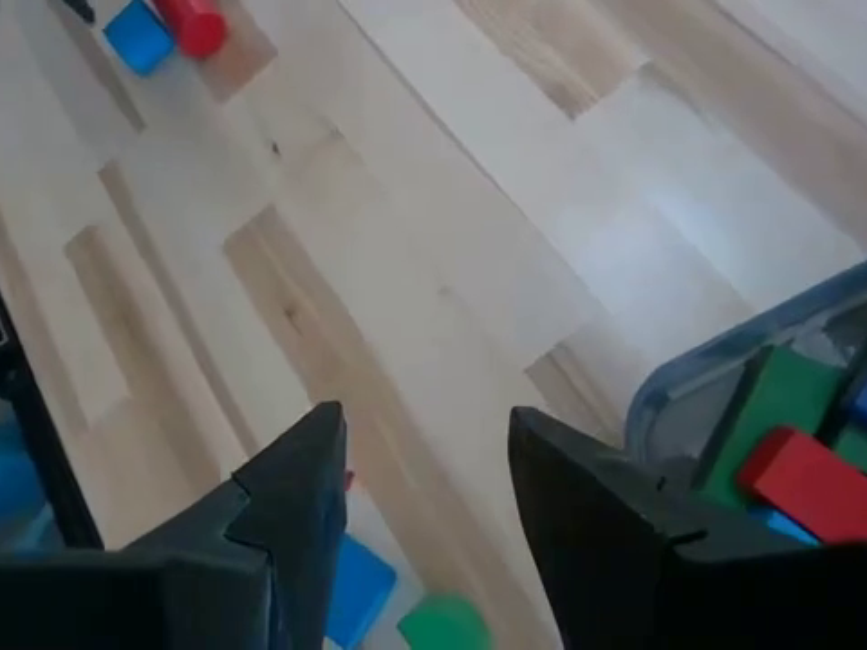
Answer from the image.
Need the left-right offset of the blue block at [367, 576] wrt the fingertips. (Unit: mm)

13 to the left

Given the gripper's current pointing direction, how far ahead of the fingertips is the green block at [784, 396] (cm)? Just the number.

8.8

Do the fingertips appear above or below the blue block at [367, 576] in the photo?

above

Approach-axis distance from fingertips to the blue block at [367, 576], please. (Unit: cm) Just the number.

9.5

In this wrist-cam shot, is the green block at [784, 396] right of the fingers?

yep

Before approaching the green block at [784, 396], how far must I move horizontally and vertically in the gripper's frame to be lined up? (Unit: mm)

134 to the right, 38 down

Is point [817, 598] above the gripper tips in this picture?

nope

